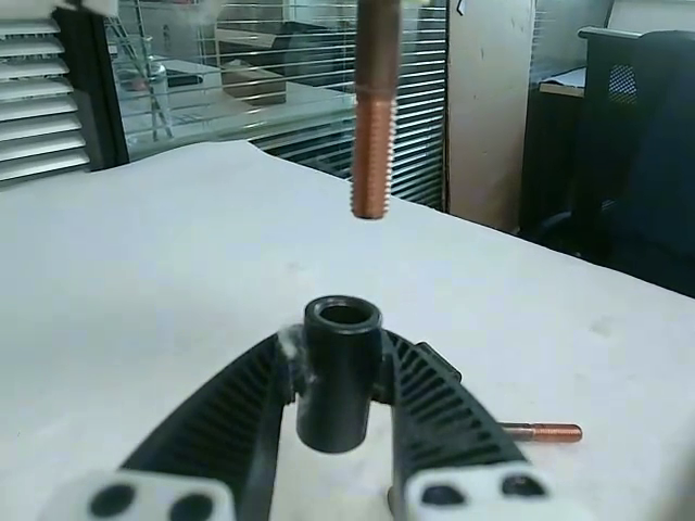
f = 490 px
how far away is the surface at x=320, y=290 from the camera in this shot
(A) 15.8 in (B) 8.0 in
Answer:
A
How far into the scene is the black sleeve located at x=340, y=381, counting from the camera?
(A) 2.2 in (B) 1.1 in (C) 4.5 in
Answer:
C
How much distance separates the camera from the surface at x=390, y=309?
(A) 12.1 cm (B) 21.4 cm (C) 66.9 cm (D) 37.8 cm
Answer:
D
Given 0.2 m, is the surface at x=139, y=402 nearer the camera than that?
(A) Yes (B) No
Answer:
B
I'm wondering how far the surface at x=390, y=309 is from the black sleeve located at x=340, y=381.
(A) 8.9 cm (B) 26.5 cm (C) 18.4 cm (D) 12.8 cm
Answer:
B
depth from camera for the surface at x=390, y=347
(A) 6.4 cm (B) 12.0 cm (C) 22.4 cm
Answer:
B
